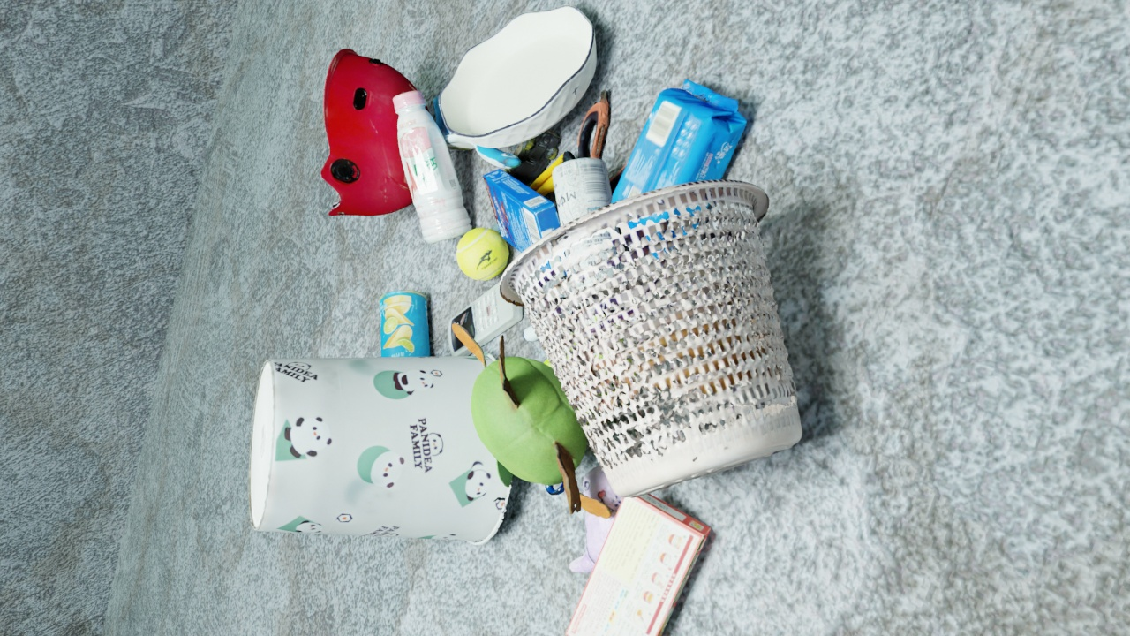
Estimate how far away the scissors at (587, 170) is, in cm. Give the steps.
Edges: (602, 91), (601, 243)
True size across the line of sight: about 16.6 cm
Size in the image = sqrt((602 - 601)^2 + (243 - 91)^2) = 152 px
Focal length: about 810 px
Depth = focal length * true size / size in the image = 810 * 16.6 / 152 = 88.5 cm
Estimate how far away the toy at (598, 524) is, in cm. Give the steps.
Edges: (599, 466), (584, 573)
True size across the line of sight: about 10.3 cm
Size in the image = sqrt((599 - 584)^2 + (573 - 466)^2) = 108 px
Depth = focal length * true size / size in the image = 810 * 10.3 / 108 = 77.2 cm
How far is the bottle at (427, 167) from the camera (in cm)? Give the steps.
Edges: (405, 91), (449, 238)
True size across the line of sight: about 20.5 cm
Size in the image = sqrt((449 - 405)^2 + (238 - 91)^2) = 153 px
Depth = focal length * true size / size in the image = 810 * 20.5 / 153 = 108.5 cm
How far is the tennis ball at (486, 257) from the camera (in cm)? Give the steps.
Edges: (455, 254), (509, 254)
True size across the line of sight: about 6.7 cm
Size in the image = 509 - 455 = 54 px
Depth = focal length * true size / size in the image = 810 * 6.7 / 54 = 100.5 cm
